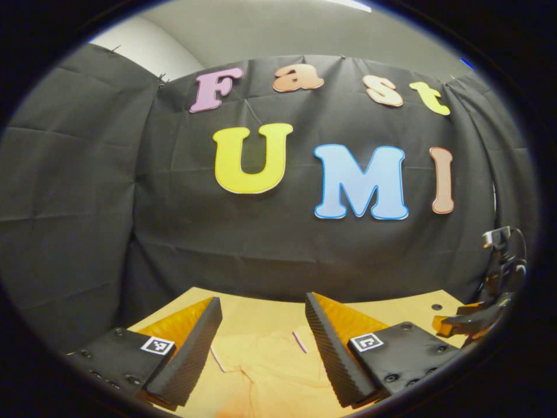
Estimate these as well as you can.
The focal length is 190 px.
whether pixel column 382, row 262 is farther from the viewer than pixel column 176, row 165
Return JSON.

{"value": false}

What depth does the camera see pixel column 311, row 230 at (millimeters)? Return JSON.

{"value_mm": 671}

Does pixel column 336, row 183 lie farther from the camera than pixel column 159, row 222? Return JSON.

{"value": false}

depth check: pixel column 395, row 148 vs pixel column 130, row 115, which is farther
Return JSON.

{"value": "pixel column 130, row 115"}

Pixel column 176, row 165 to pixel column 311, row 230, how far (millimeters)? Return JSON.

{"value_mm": 698}

